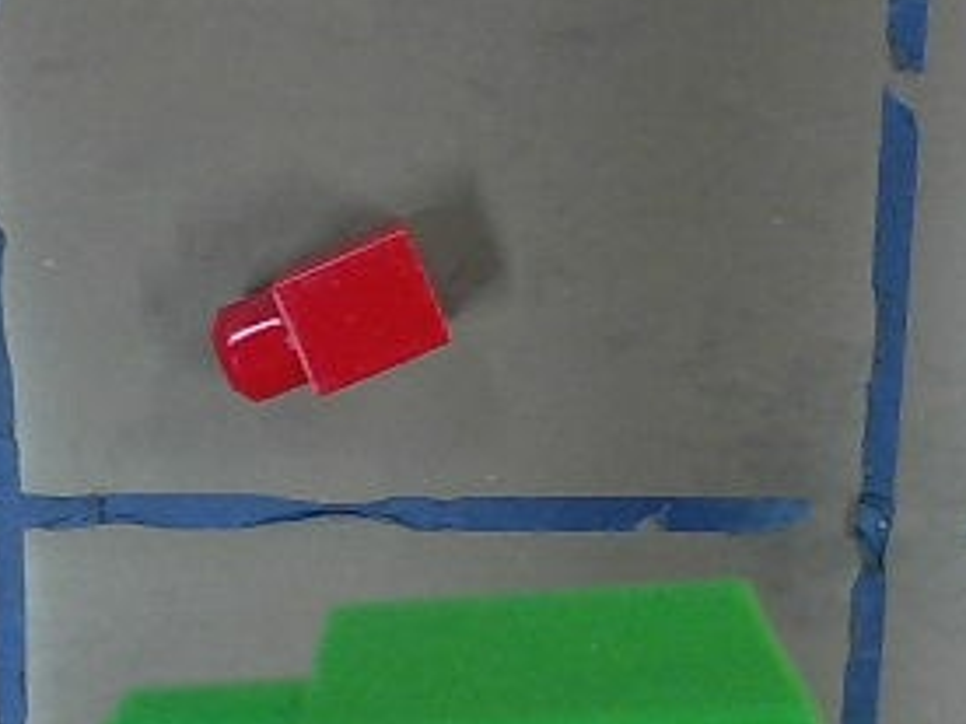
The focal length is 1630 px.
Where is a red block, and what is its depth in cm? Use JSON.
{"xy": [355, 313], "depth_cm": 40.0}
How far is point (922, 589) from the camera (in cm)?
44.7
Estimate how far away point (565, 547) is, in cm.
44.6
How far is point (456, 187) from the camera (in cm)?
42.5
